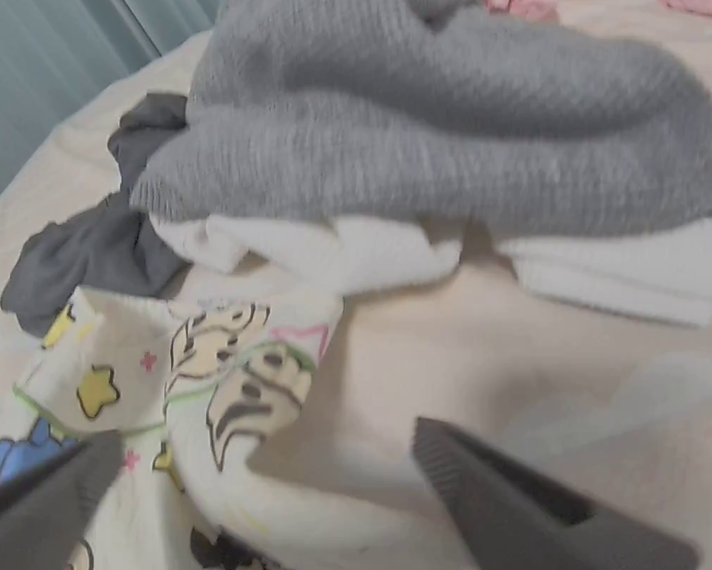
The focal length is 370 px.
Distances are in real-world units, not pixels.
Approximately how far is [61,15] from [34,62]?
21.5 centimetres

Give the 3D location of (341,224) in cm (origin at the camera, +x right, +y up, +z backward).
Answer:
(-0.4, 1.7, -10.2)

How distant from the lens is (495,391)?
0.094 m

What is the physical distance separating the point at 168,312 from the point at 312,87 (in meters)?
0.095

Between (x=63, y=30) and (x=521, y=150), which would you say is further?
(x=63, y=30)

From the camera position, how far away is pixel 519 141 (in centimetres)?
8.8

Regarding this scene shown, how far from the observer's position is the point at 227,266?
14.0 centimetres

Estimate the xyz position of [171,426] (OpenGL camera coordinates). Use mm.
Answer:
(-50, -41, -92)

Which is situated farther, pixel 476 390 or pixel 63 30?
pixel 63 30

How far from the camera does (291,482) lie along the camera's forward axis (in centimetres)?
8.7

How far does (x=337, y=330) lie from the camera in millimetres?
116

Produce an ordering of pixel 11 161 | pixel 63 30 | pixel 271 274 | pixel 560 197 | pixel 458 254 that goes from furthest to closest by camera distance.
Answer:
1. pixel 11 161
2. pixel 63 30
3. pixel 271 274
4. pixel 458 254
5. pixel 560 197

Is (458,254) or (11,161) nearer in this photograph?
(458,254)

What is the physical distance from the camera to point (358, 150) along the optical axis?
0.096 m

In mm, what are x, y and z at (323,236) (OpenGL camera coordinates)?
(-9, 14, -108)

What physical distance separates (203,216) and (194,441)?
85 mm

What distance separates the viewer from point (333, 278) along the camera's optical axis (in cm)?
11.2

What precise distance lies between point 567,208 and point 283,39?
101mm

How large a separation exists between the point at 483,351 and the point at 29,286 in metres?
0.206

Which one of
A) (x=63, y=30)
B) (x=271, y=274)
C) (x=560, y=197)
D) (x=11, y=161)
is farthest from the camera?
(x=11, y=161)

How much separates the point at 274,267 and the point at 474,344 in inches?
3.10

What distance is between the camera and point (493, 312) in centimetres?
10.7

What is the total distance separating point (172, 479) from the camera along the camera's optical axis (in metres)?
0.084
